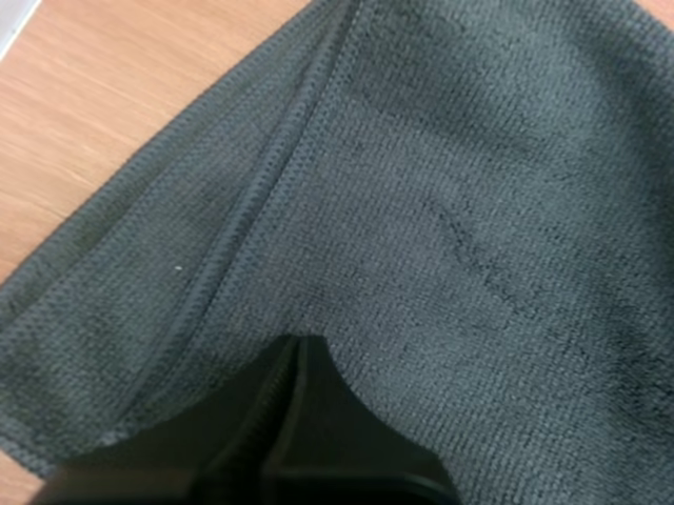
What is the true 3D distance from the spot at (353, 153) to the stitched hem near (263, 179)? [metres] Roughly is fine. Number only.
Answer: 0.03
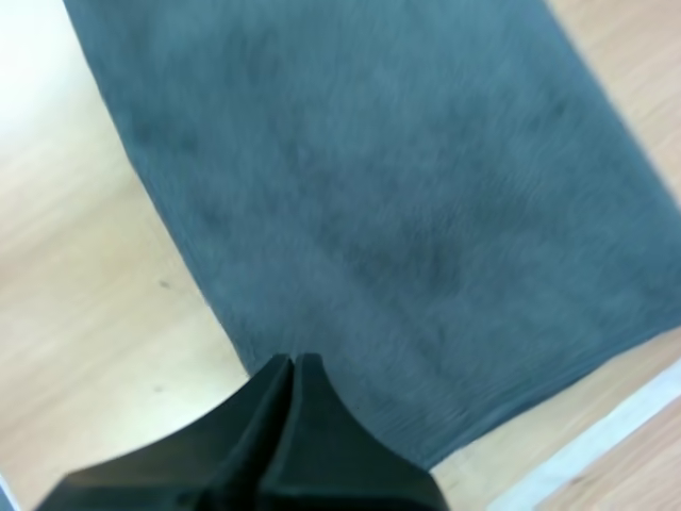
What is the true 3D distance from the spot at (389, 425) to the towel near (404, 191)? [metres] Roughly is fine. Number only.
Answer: 0.09
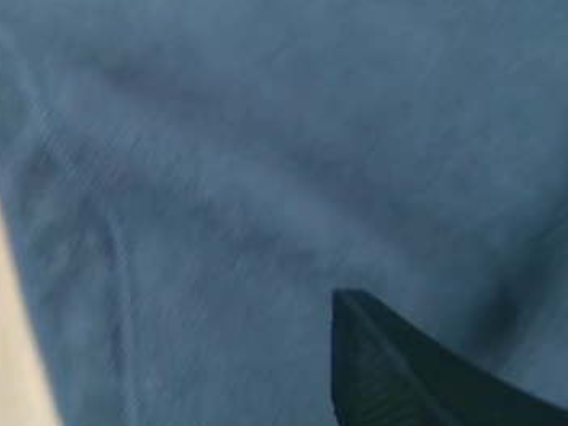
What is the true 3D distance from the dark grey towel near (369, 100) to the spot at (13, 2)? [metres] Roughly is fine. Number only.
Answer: 0.16
